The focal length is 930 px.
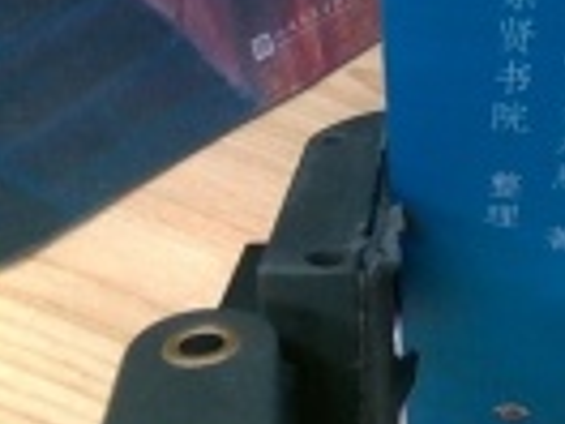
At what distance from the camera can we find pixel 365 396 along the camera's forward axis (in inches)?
2.93

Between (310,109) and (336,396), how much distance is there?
148 millimetres

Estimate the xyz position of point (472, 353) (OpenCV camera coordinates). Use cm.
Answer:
(1.9, 1.4, 9.4)

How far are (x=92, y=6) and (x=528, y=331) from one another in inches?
4.62

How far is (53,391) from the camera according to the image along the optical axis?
17.6cm

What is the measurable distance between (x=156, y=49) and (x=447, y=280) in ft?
0.388

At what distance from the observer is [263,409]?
6.3cm

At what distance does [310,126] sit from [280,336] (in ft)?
0.471

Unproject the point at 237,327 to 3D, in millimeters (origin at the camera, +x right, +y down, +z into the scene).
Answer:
(-3, 8, 72)

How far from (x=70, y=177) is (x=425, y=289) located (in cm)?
11.9

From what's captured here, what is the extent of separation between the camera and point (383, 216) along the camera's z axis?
8.0 centimetres

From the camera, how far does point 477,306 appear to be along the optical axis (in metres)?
0.089

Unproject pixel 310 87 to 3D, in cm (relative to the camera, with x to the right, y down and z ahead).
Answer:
(0.7, -2.9, 22.1)

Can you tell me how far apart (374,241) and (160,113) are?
131 mm

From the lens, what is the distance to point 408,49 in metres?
0.070

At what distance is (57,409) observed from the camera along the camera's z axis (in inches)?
6.84

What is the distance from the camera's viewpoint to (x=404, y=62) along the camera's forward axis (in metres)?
0.071

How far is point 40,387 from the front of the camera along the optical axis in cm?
17.7
